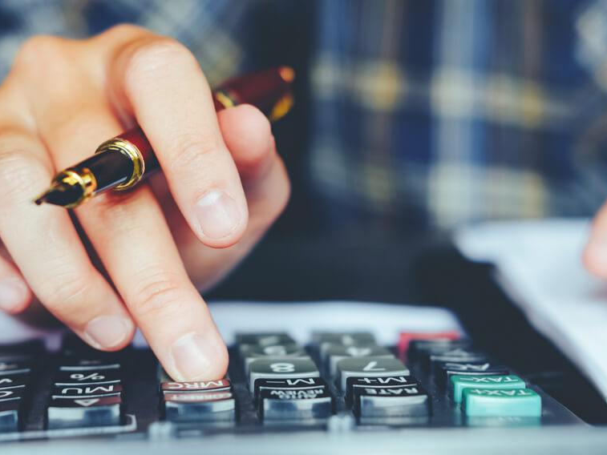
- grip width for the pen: 1.1 cm
